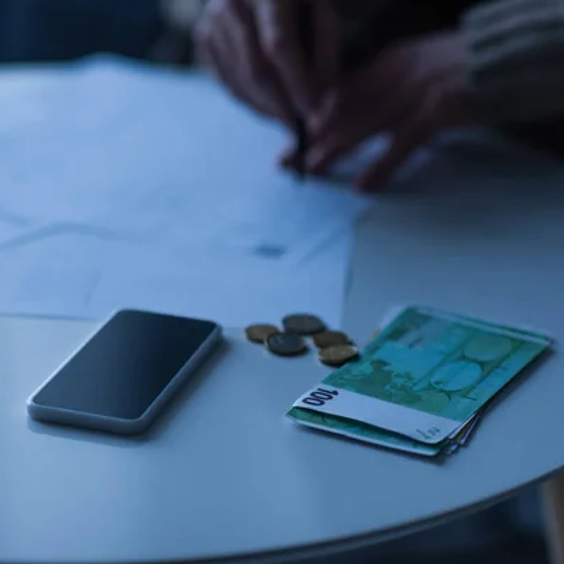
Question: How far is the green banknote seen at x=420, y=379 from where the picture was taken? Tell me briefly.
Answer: Depth: 94.1 cm.

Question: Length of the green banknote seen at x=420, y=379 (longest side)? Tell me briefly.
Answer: Around 14.4 cm, longest side.

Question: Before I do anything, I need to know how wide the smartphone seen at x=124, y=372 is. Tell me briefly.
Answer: Best guess: 5.9 cm.

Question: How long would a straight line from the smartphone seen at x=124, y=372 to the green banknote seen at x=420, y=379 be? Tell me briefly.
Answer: Somewhere around 16.2 cm.

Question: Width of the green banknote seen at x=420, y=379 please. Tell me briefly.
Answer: That'd be about 7.8 cm.

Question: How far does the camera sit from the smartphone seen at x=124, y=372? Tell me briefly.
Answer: I'd estimate 92.5 cm.

